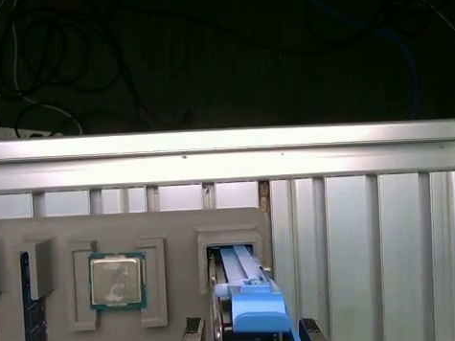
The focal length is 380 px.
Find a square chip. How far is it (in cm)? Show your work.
Position in the image: (115, 273)
Opposite edges: (90, 281), (144, 281)
Apparent size = 144 - 90 = 54 px
True size ~ 3.5 cm
Distance = focal length * true size / apparent size = 380 * 3.5 / 54 = 24.6 cm
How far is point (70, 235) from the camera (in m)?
0.26
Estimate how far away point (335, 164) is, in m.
0.28
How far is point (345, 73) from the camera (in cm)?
112.7
